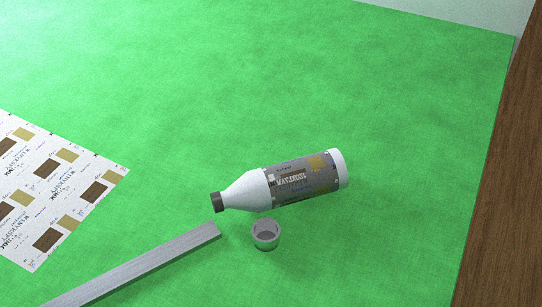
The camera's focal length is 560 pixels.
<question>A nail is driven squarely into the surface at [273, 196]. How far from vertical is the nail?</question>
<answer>about 61 degrees</answer>
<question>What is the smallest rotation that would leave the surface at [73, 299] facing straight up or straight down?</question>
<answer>about 0 degrees</answer>
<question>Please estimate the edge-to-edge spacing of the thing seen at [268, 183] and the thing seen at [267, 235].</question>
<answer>about 1.4 cm</answer>
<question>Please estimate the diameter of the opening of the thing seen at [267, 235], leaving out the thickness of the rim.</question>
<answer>about 3.4 cm</answer>
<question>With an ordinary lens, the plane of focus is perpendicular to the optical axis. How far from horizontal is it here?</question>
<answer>about 41 degrees</answer>
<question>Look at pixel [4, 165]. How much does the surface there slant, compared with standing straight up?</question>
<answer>about 90 degrees</answer>
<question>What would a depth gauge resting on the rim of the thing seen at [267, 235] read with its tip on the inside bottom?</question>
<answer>about 2.5 cm</answer>
